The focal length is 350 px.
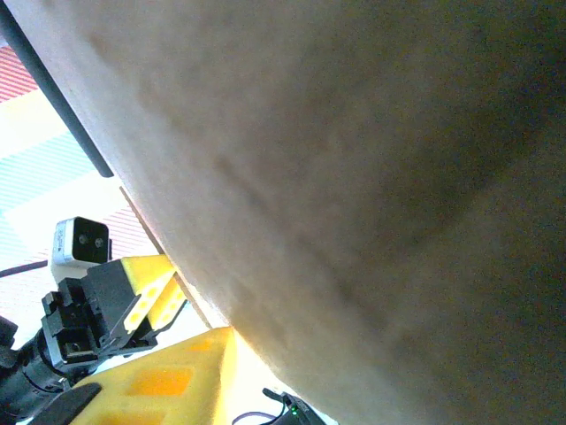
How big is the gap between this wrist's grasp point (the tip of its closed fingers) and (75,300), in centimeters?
24.3

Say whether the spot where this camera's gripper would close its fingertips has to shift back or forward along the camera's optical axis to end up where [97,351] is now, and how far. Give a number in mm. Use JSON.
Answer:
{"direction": "forward", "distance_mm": 170}

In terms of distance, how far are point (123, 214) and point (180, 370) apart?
2.231 ft

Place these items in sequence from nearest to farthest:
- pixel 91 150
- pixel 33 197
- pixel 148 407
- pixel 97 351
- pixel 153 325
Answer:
1. pixel 148 407
2. pixel 97 351
3. pixel 153 325
4. pixel 91 150
5. pixel 33 197

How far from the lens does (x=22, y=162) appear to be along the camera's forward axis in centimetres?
62.5

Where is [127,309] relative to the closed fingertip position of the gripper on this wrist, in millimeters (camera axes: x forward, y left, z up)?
(164, 114, -36)

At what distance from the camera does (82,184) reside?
66.0 cm

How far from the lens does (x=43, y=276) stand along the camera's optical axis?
0.63 metres

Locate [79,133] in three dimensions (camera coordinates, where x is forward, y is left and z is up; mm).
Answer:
(340, 197, 79)

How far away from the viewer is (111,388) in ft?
0.20

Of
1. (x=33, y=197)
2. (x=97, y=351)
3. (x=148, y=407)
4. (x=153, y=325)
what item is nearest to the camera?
(x=148, y=407)

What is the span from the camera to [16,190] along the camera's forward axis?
62.0cm

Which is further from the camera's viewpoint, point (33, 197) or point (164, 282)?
point (33, 197)

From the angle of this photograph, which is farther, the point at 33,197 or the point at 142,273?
the point at 33,197

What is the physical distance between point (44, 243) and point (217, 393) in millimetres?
709

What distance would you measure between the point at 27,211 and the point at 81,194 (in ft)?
0.30

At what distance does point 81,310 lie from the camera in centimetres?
27.2

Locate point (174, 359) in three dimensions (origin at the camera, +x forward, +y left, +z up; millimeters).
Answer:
(73, 22, -31)

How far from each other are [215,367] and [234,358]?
0.051 ft

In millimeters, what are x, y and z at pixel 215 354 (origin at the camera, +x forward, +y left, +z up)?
(74, 14, -30)

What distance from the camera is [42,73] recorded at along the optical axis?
25.7 centimetres

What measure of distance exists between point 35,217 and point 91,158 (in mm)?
341

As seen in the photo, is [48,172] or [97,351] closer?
[97,351]

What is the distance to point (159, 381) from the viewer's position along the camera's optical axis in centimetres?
6.9

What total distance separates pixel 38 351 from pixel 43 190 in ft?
1.50

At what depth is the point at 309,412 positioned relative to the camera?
0.46m

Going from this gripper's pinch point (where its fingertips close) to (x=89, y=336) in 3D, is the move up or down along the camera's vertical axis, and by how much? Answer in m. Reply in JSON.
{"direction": "down", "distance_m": 0.060}
